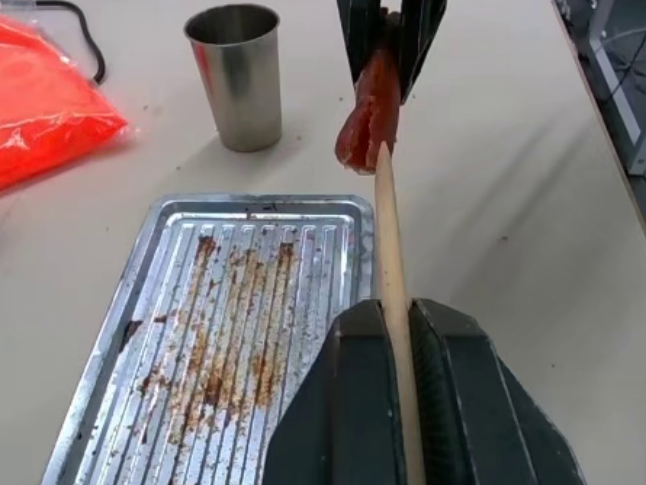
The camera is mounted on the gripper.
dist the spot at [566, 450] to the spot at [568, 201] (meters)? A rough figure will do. 0.32 metres
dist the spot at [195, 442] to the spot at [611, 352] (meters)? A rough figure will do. 0.20 metres
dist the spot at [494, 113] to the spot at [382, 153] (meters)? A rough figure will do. 0.30 metres
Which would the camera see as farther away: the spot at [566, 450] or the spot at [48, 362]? the spot at [48, 362]
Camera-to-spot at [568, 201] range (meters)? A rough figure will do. 0.35 metres
